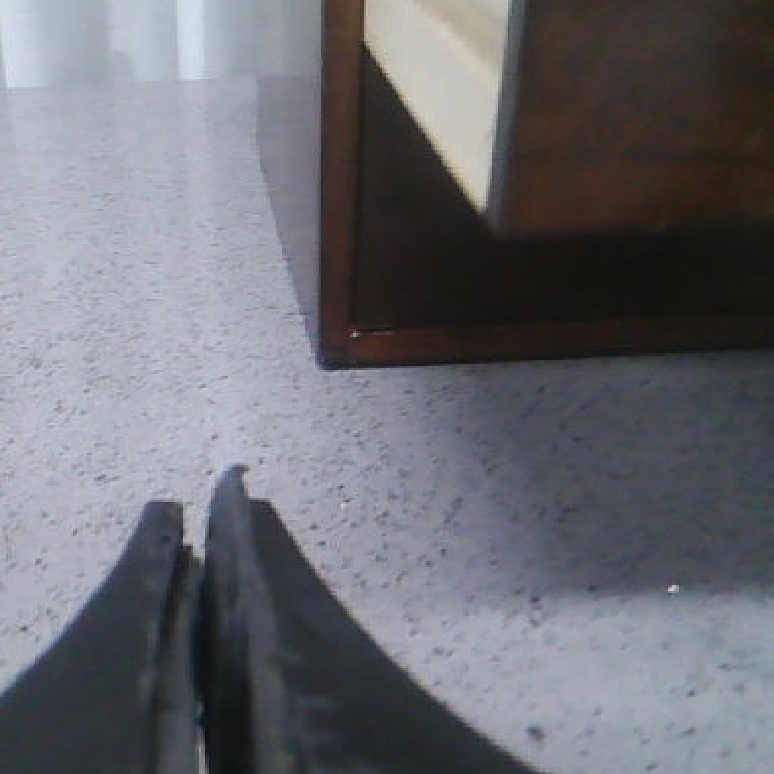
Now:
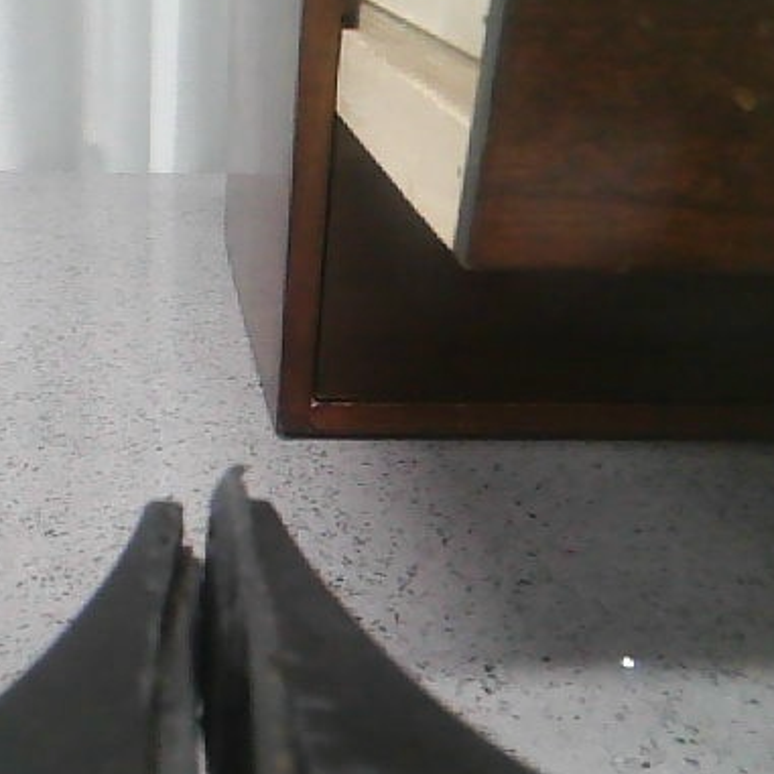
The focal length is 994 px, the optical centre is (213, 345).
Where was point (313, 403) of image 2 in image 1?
[353, 333]
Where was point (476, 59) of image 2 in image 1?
[502, 21]
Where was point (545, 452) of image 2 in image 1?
[589, 370]
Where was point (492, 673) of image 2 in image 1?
[538, 605]
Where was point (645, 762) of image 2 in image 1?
[690, 690]
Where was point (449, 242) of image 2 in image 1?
[480, 207]
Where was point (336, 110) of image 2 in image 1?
[363, 40]
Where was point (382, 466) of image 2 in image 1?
[425, 393]
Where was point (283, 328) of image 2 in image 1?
[320, 261]
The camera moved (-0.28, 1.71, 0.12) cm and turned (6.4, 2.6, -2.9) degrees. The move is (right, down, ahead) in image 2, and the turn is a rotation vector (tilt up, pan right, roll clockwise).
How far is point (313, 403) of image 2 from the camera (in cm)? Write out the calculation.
In image 1: (353, 333)
Lens distortion: small
Corrected for the turn = (353, 333) rotated by (-6.4, -2.6, 2.9) degrees = (305, 450)
Parallax in y = 450 - 403 = 47 px
Pixels from centre = 450 - 345 = 105 px
Depth = (focal length * move down - pixels from centre * move ahead) / parallax = (994 * 1.71 - 105 * 0.12) / 47 = (1699.74 - 12.6) / 47 = 1687.14 / 47 = 35.9 cm
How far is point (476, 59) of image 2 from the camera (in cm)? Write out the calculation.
In image 1: (502, 21)
Lens distortion: small
Corrected for the turn = (502, 21) rotated by (-6.4, -2.6, 2.9) degrees = (459, 156)
Parallax in y = 156 - 59 = 97 px
Pixels from centre = 156 - 345 = -189 px
Depth = (focal length * move down - pixels from centre * move ahead) / parallax = (994 * 1.71 - (-189) * 0.12) / 97 = (1699.74 - (-22.68)) / 97 = 1722.42 / 97 = 17.8 cm
